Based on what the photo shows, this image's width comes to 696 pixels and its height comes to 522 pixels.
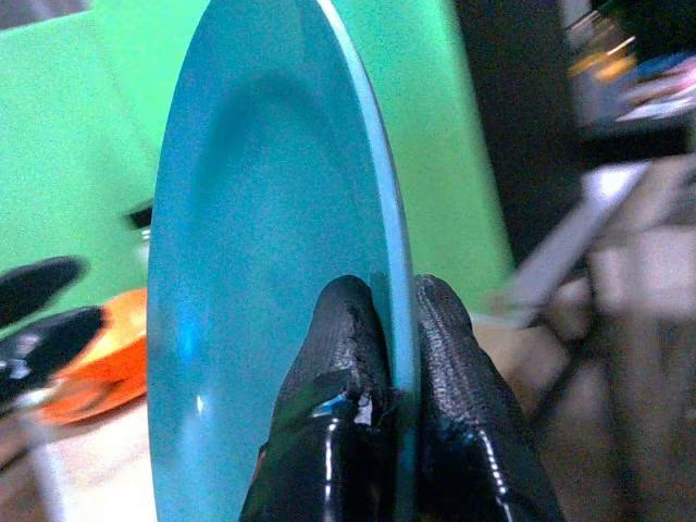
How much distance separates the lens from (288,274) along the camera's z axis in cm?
13.6

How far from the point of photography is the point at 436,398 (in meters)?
0.061

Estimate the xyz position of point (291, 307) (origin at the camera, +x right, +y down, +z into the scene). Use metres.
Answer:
(-0.018, 0.015, 0.135)

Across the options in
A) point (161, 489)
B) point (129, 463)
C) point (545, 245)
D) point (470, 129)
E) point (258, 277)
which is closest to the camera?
point (258, 277)

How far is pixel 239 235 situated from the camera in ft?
0.552

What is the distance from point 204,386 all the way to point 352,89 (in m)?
0.168

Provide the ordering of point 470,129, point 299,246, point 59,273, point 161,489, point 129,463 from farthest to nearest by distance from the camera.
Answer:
point 129,463 > point 470,129 > point 59,273 > point 161,489 > point 299,246

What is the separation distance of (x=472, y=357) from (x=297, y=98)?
0.271 ft

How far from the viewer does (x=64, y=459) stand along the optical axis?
405mm

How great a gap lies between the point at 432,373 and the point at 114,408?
1.598ft

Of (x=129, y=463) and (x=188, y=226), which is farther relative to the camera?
(x=129, y=463)

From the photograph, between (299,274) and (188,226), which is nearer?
(299,274)

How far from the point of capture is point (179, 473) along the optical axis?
7.75 inches

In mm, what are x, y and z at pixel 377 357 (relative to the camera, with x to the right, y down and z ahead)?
(4, 15, 66)

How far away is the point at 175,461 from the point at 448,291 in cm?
17.8

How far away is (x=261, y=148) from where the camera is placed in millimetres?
146

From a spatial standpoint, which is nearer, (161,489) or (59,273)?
(161,489)

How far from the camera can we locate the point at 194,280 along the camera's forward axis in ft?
0.673

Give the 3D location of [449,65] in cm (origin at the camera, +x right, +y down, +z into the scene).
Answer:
(6.5, -12.3, 28.3)

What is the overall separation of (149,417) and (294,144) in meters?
0.164

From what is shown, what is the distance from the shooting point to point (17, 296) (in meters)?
0.232

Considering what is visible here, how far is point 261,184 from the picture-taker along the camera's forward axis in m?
0.149
